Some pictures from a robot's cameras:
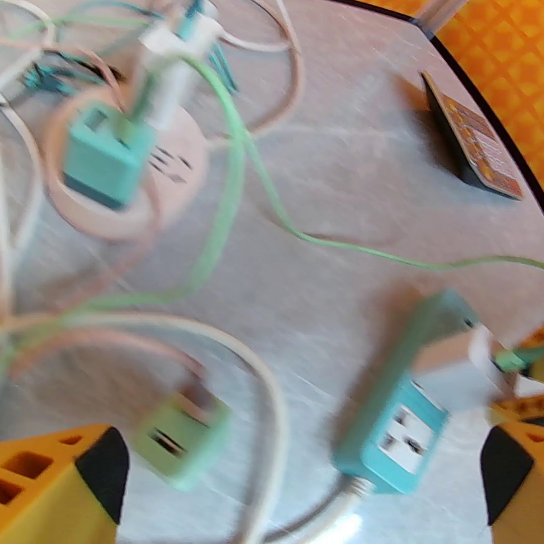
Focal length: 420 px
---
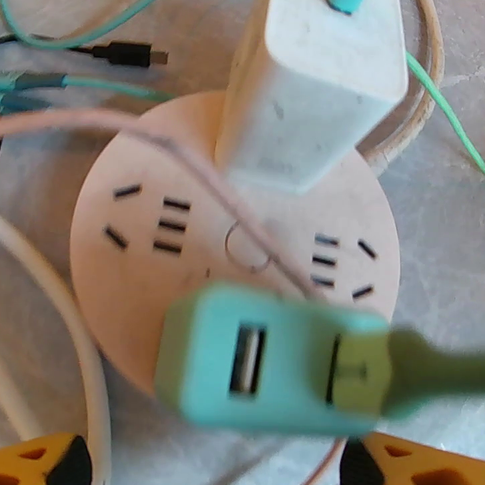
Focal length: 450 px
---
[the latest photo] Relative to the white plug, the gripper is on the left.
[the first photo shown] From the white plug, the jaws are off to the left as seen in the photo.
